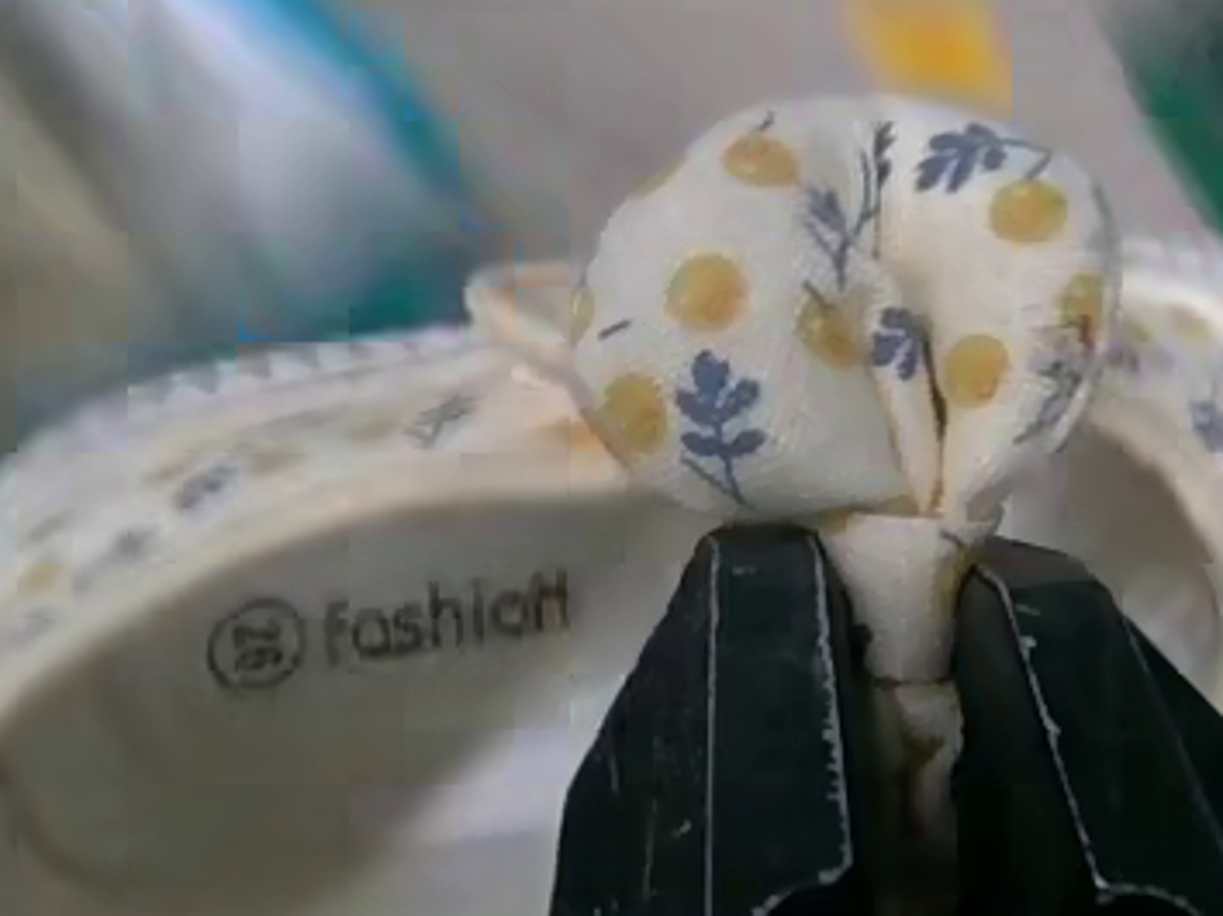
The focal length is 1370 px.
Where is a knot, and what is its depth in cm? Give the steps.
Pixel: (841, 319)
Opposite edges: (606, 226), (1044, 454)
Size in the image = √((1044 − 606)² + (454 − 226)²) = 494 px
Real size ≈ 3.7 cm
Depth = focal length × real size / size in the image = 1370 × 3.7 / 494 = 10.3 cm
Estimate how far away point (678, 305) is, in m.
0.095
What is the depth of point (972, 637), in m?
0.085
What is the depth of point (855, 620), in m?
0.089
